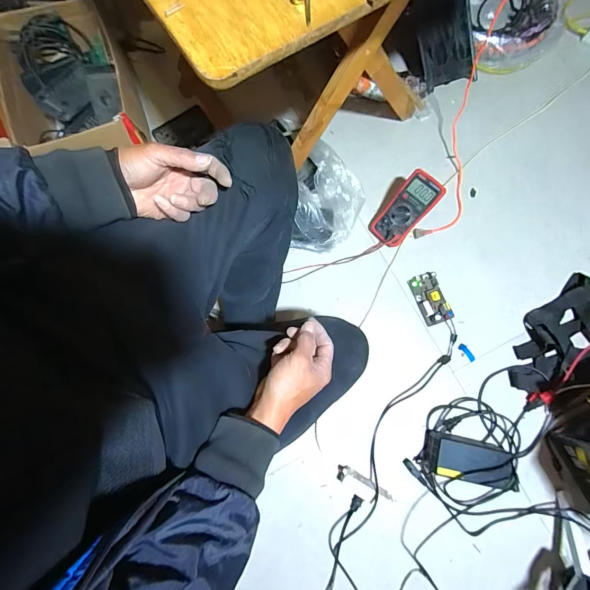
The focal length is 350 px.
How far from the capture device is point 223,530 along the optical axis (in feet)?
1.12

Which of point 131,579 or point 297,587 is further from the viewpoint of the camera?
point 297,587

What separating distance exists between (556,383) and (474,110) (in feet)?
2.45

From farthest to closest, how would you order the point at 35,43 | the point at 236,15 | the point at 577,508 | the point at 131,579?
1. the point at 35,43
2. the point at 577,508
3. the point at 236,15
4. the point at 131,579

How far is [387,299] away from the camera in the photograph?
87.2cm

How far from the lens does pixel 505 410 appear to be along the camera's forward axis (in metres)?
0.80

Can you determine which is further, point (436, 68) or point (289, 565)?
point (436, 68)

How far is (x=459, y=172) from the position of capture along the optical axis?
37.18 inches

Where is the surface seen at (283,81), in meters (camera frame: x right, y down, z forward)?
(-0.033, -0.626, 1.019)

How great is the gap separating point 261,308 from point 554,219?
0.83 m

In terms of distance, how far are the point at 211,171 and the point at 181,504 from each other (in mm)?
373

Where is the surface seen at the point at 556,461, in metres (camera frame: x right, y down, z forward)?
(0.594, 0.378, 0.788)

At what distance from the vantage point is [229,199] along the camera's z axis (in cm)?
47.0

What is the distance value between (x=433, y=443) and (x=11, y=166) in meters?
0.85

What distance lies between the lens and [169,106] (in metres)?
1.08

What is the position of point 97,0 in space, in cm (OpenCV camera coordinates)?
(-52.7, -78.6, 92.6)

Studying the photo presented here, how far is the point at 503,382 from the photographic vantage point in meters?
0.83

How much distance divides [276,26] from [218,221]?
236mm

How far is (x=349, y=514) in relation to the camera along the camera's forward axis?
763 millimetres

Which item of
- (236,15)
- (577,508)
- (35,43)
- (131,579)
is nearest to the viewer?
(131,579)

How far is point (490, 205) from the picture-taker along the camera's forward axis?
36.76 inches

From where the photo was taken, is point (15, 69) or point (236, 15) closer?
point (236, 15)

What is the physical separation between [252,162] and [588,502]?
0.97 meters
